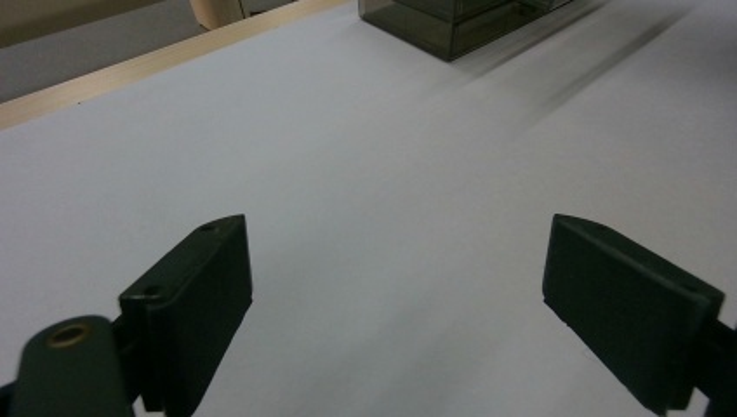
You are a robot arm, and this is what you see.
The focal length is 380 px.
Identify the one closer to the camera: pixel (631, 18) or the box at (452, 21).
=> The box at (452, 21) is nearer.
